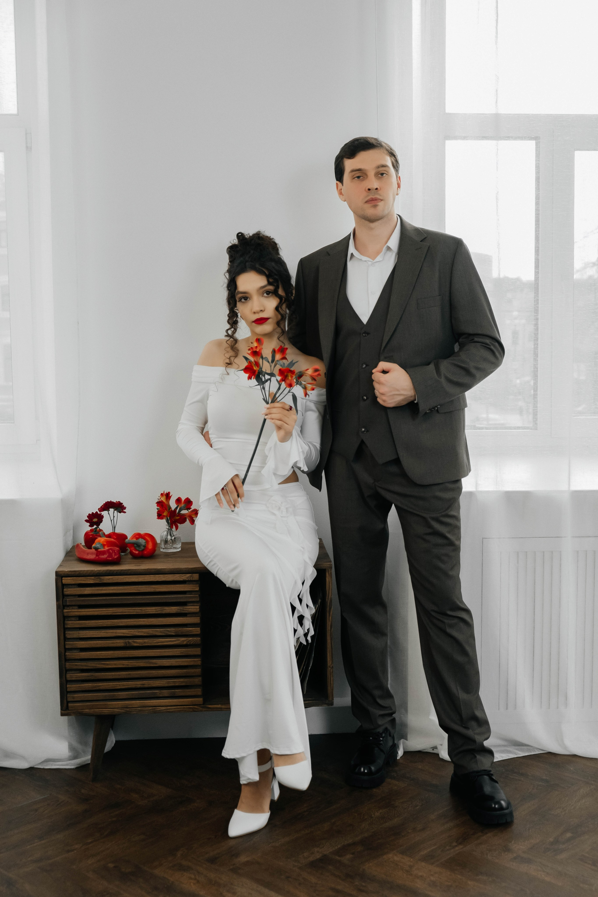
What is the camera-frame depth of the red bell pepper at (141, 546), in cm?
355.4
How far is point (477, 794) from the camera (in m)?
3.139
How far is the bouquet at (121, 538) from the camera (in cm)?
365.0
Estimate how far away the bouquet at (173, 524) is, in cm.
363.7
